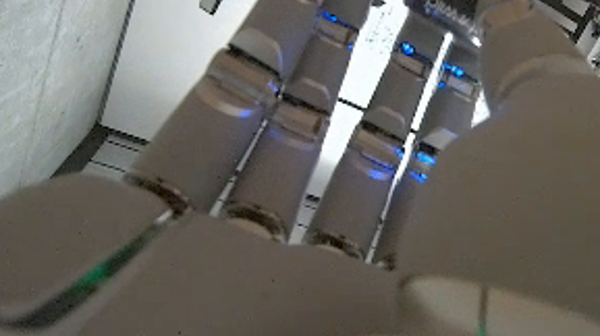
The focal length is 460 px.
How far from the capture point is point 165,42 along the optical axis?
2.440 m

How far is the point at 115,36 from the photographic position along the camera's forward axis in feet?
7.682

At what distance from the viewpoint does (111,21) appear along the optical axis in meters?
2.185

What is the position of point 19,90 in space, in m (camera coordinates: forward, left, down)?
(1.539, 0.767, -0.213)

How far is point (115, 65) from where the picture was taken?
2.488 m

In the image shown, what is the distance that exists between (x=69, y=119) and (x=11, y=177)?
443mm

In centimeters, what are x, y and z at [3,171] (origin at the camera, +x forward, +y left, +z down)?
(167.4, 86.9, 0.0)

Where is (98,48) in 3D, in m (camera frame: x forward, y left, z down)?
(2.175, 0.807, -0.473)

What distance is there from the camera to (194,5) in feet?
7.759

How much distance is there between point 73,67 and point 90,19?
0.175m

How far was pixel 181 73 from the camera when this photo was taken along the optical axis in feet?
8.210

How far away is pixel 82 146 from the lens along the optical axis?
2439 millimetres

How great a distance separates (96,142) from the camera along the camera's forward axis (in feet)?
8.226

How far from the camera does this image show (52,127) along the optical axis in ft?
6.465
